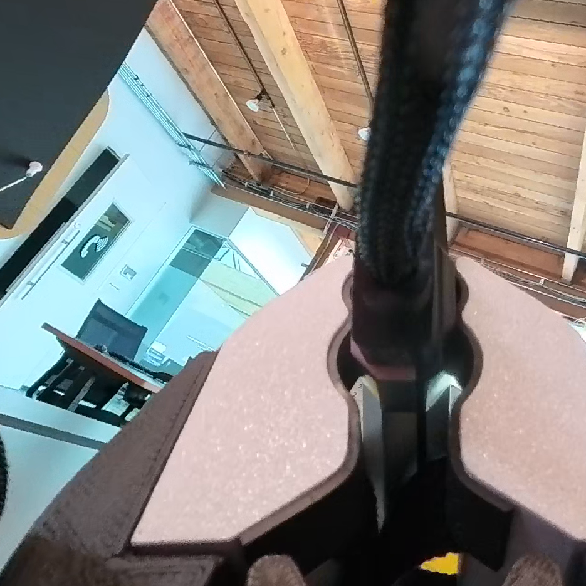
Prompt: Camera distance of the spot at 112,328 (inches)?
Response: ~135.4 in

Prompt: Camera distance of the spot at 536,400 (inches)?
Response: ~3.0 in

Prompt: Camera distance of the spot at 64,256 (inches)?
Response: ~213.5 in

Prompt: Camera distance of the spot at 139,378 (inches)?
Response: ~98.9 in

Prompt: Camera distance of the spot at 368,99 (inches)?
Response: ~165.5 in

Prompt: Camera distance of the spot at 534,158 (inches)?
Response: ~141.2 in

